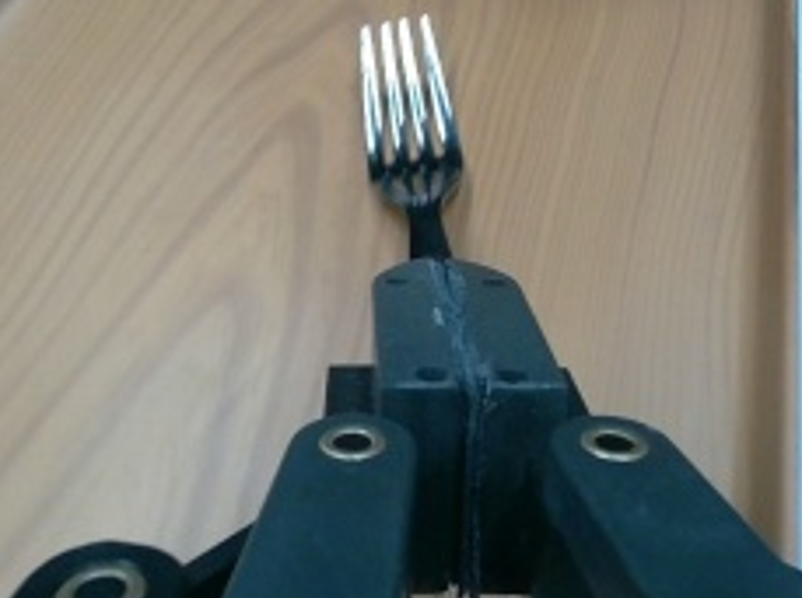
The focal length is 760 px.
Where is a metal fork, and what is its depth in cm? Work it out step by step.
Position in the image: (411, 159)
Edges: (369, 143), (456, 134)
Size in the image = √((456 − 369)² + (143 − 134)²) = 87 px
Real size ≈ 2.3 cm
Distance from the camera = focal length × real size ÷ size in the image = 760 × 2.3 ÷ 87 = 20.1 cm
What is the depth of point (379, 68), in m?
0.218
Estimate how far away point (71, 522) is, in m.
0.156
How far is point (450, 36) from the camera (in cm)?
22.4
